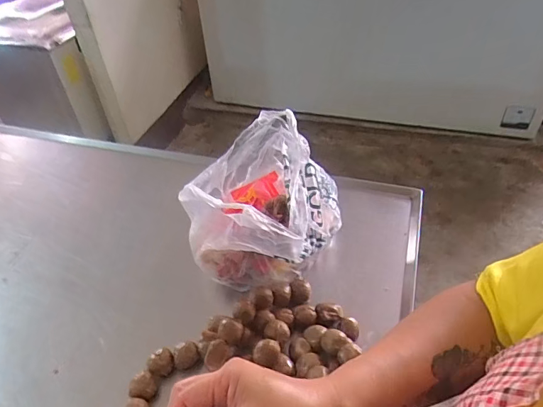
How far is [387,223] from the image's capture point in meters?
0.736

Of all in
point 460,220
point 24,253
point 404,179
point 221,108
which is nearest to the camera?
point 24,253

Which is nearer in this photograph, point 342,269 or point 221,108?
point 342,269

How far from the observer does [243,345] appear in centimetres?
55.8

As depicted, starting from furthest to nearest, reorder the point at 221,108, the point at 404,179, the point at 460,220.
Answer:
1. the point at 221,108
2. the point at 404,179
3. the point at 460,220

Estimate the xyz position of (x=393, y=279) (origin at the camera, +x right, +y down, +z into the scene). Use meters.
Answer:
(0.195, 0.122, 0.643)

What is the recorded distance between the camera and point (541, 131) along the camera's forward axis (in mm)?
2089

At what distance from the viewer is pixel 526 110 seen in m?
2.054

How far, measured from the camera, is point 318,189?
64.7 centimetres

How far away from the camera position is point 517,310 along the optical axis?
0.322m

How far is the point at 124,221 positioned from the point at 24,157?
0.386 meters

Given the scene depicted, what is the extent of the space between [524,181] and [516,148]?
26.2 cm

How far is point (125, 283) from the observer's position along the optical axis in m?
0.685

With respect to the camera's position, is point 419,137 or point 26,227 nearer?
point 26,227

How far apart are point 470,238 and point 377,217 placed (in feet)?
3.896

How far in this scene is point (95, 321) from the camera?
2.081 ft

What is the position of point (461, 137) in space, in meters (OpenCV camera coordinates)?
(1.056, -0.370, 2.256)

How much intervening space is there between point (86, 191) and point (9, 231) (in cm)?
15.9

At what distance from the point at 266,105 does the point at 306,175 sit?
1953 millimetres

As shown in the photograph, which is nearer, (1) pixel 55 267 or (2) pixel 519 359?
(2) pixel 519 359

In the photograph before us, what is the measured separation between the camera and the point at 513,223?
176.9 centimetres

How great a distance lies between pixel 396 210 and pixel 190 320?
0.420 metres

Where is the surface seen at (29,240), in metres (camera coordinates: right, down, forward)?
(-0.462, 0.071, 0.755)
